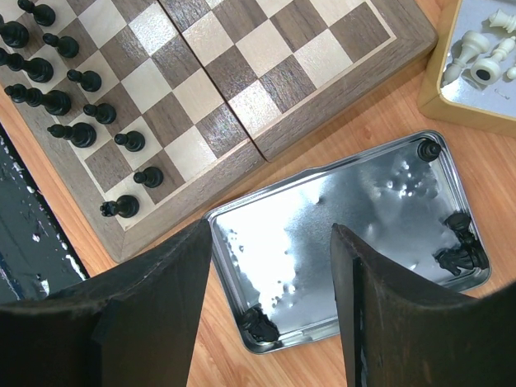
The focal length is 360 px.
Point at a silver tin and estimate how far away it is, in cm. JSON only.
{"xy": [385, 193], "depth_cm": 26.7}
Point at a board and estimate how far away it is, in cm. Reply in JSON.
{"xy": [159, 90], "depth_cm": 26.2}
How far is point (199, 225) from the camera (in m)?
0.140
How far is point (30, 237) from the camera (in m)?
0.311
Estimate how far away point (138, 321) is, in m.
0.074
